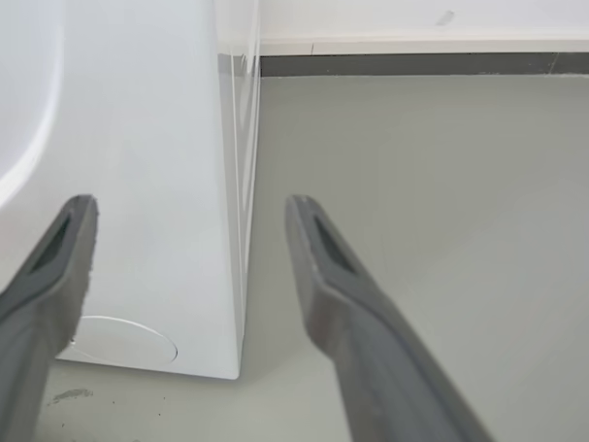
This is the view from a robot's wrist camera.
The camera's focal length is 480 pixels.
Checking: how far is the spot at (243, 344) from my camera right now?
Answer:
Looks like 0.51 m.
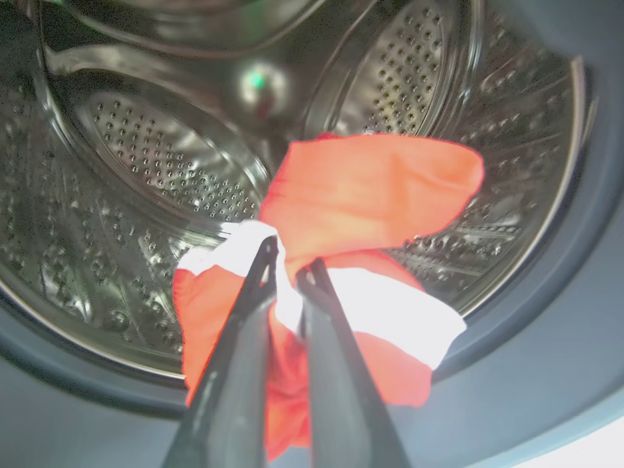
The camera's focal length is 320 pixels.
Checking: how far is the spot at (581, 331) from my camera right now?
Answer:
Looks like 0.17 m.
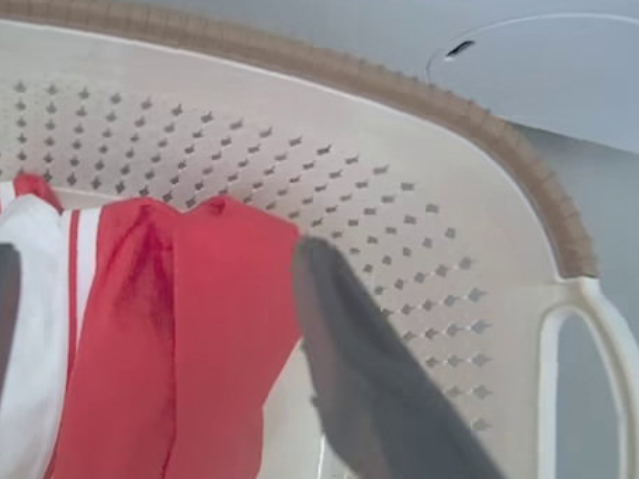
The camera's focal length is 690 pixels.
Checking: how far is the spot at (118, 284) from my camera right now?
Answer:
Looks like 0.29 m.
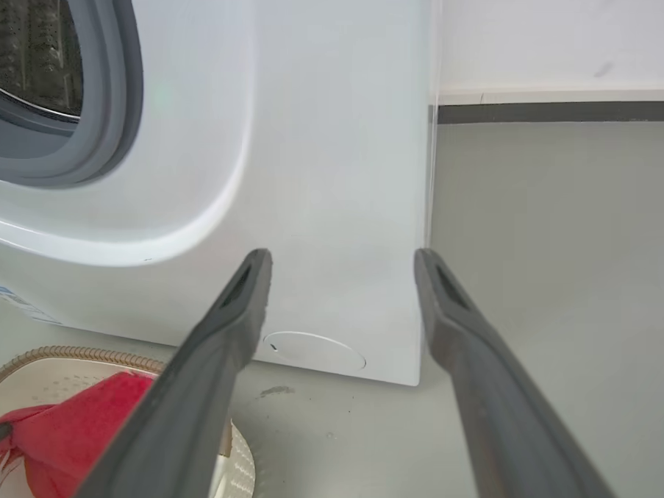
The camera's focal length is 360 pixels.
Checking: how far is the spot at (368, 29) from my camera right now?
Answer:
Looks like 0.13 m.
